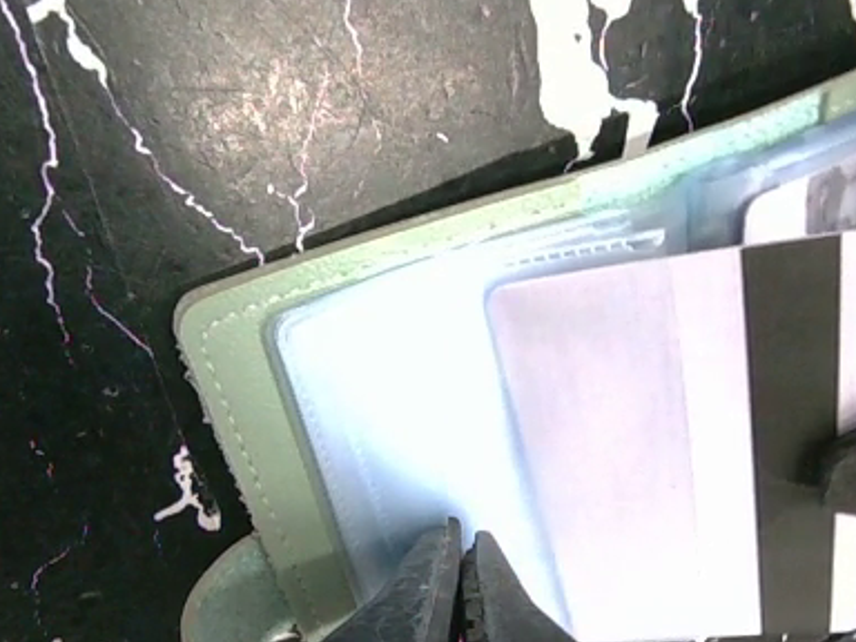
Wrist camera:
From the end effector fingertips to the card holder @ <417, 317> it is 4 cm.
To center on the white card @ <629, 451>, the arm must translate right.
